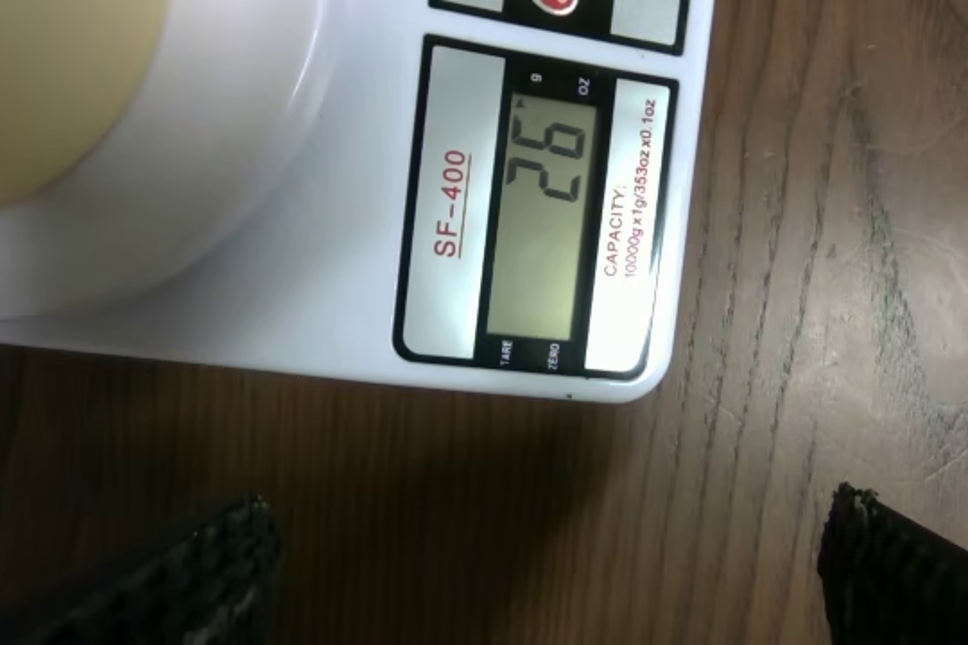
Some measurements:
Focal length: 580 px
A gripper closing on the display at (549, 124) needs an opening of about two centimetres.
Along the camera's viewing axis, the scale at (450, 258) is twelve centimetres out.
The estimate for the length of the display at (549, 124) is five centimetres.
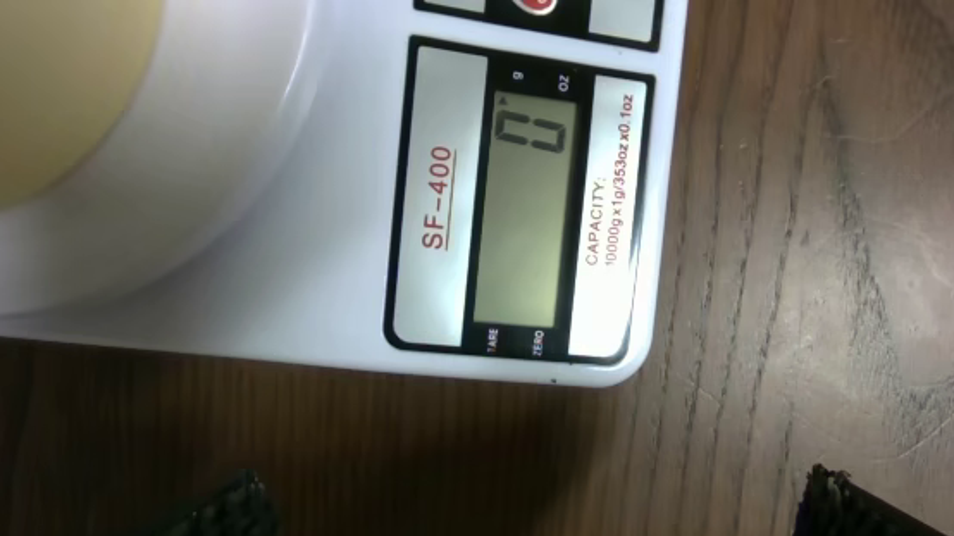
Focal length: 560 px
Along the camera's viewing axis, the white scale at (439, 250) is twelve centimetres out.
